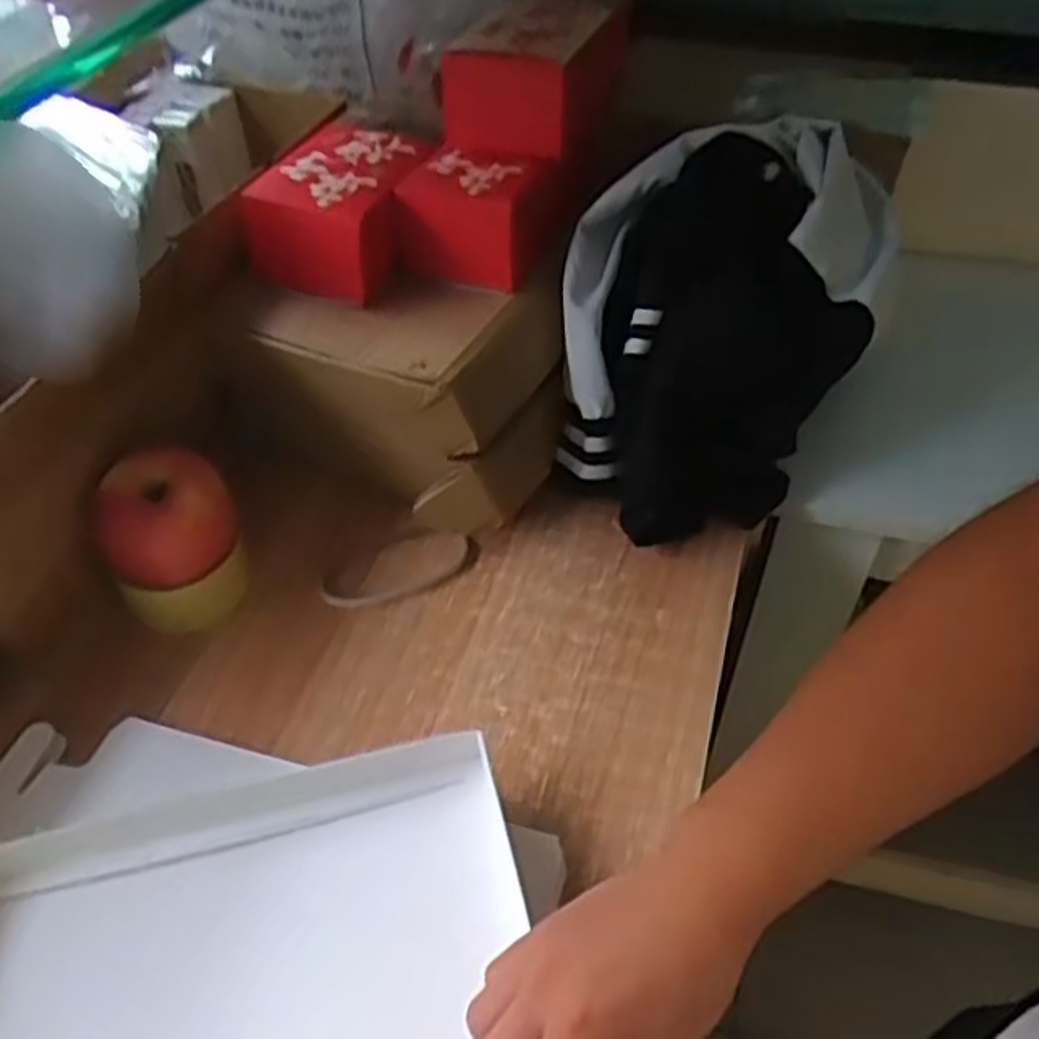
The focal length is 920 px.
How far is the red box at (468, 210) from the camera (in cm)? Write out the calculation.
Edges: (395, 200), (562, 200)
Real size: about 12.1 cm
Apparent size = 562 - 395 = 167 px
Depth = focal length * real size / apparent size = 920 * 12.1 / 167 = 66.7 cm
